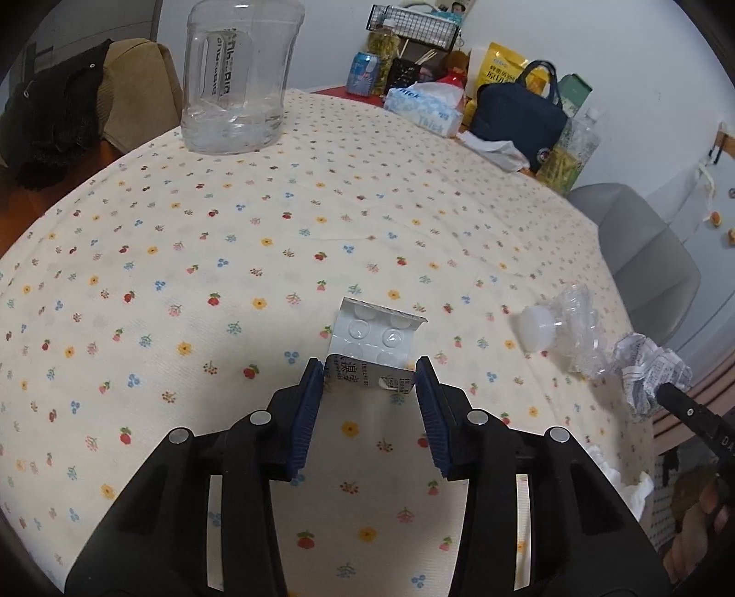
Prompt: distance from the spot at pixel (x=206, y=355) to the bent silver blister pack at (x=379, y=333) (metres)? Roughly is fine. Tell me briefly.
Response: Just about 0.08 m.

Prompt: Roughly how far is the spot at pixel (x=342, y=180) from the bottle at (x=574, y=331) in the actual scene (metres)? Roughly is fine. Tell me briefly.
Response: About 0.23 m.

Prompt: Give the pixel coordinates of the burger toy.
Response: I don't see any burger toy in this image.

